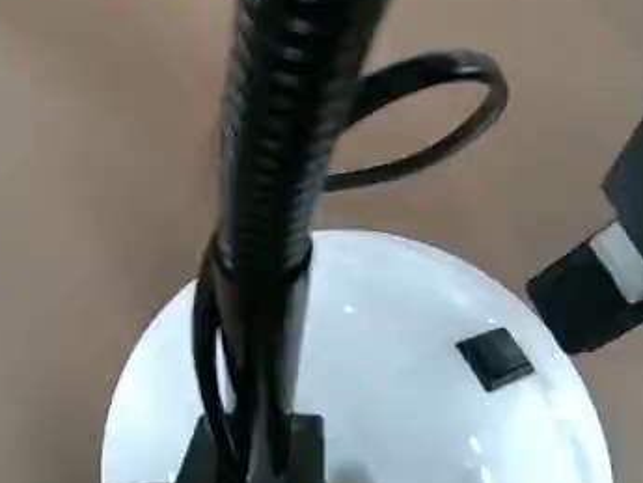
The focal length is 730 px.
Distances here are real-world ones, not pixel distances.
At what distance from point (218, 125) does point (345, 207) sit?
2.29 inches

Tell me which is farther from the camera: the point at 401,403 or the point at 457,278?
the point at 457,278

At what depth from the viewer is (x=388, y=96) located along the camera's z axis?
104 mm

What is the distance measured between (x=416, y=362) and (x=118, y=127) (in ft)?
0.452

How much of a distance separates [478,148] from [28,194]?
0.170 meters

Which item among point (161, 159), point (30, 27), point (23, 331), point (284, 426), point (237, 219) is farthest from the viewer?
point (30, 27)

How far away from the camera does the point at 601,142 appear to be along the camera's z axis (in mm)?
303

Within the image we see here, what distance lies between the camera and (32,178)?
0.807 ft

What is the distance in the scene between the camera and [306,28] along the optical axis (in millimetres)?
52

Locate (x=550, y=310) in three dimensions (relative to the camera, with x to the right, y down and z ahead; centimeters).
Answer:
(6.0, 1.8, 19.1)

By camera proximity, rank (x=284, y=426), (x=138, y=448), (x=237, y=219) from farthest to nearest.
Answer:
(x=138, y=448) > (x=284, y=426) > (x=237, y=219)

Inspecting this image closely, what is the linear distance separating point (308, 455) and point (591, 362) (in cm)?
14.4

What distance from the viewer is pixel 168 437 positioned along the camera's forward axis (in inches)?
7.65

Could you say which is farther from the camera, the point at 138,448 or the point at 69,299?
the point at 69,299

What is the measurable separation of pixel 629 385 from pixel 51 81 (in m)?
0.233

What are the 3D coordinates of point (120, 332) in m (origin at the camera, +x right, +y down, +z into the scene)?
(-0.062, 0.028, 0.221)

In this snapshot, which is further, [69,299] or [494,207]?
[494,207]

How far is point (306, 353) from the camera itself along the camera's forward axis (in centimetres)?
21.4

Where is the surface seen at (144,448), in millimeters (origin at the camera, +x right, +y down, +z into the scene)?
(-47, 55, 192)

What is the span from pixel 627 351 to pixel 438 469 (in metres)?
0.089

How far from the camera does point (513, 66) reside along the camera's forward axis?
32.1 centimetres

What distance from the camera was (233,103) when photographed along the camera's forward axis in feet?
0.204

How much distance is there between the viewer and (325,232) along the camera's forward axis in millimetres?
235
